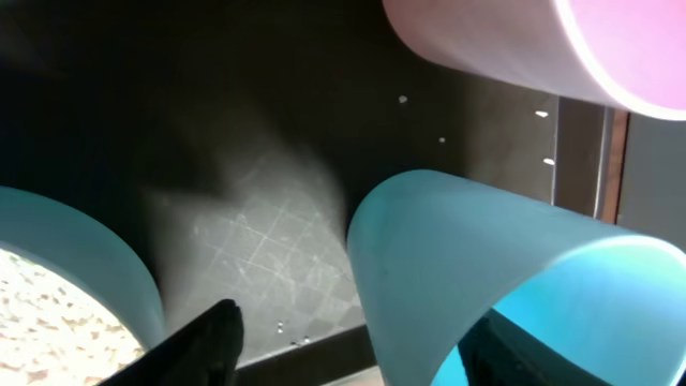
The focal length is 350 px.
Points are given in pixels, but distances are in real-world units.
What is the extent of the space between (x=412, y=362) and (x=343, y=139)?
82 mm

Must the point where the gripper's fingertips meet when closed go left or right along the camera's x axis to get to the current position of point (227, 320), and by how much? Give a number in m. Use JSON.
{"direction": "left", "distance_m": 0.028}

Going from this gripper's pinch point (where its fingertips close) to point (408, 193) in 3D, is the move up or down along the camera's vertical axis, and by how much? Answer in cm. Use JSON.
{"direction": "up", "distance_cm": 3.4}

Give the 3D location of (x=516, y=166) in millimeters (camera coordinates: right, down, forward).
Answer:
(77, -12, 156)

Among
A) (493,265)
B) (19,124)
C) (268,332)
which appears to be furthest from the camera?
(268,332)

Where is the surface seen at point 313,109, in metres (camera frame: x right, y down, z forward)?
(-0.011, -0.030, 0.124)

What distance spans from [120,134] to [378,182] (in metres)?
0.09

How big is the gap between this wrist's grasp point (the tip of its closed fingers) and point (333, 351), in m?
0.08

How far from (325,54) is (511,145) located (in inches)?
3.53

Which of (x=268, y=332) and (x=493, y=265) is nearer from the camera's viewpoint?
(x=493, y=265)

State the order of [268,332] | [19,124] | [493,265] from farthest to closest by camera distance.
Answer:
[268,332]
[19,124]
[493,265]

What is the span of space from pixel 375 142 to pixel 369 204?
24mm

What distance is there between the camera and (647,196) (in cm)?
16.9

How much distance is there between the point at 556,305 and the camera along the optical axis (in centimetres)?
11.3

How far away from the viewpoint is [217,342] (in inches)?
3.11

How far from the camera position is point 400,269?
0.09 metres

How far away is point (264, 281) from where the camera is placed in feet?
0.47

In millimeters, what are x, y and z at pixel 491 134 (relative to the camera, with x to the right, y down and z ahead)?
(62, -25, 147)

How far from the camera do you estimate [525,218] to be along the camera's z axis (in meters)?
0.08

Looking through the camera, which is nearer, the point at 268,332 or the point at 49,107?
the point at 49,107

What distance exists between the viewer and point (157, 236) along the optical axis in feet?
0.41

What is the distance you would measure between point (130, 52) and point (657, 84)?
0.13 metres

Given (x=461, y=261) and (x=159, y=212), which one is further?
(x=159, y=212)

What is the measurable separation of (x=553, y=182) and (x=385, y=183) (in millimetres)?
87

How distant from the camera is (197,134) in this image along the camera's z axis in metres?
0.12

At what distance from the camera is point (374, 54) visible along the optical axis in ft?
0.41

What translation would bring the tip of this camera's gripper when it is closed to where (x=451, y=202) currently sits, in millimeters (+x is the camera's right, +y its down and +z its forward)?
(31, -31, 5)
